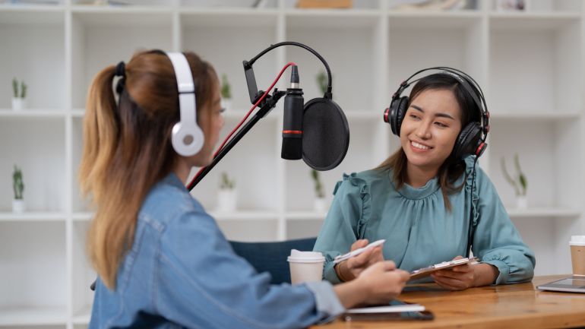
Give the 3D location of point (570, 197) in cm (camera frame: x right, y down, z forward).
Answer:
(141, 17, 324)

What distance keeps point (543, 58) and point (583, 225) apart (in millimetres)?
929

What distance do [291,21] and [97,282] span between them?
6.72ft

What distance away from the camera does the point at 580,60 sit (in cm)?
313

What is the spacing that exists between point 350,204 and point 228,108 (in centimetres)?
138

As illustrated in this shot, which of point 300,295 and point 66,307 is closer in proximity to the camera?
point 300,295

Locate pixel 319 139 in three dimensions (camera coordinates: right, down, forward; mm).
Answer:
(63, -59, 1504)

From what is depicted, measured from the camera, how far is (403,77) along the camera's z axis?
3.38 meters

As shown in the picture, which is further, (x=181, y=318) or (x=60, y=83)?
(x=60, y=83)

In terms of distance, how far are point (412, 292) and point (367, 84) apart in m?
1.91

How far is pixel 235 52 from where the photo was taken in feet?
10.8

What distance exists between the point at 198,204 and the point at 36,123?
7.50 ft

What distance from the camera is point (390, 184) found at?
1935mm

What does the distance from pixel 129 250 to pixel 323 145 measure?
0.53m

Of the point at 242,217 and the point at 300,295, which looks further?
the point at 242,217

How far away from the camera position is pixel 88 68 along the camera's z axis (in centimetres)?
323

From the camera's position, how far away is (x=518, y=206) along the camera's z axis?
3.24 meters

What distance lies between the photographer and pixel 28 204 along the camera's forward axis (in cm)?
319

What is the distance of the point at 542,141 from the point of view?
136 inches

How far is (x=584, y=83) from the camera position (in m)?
3.10

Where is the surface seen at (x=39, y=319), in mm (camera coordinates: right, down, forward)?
(-1149, 703, 2900)
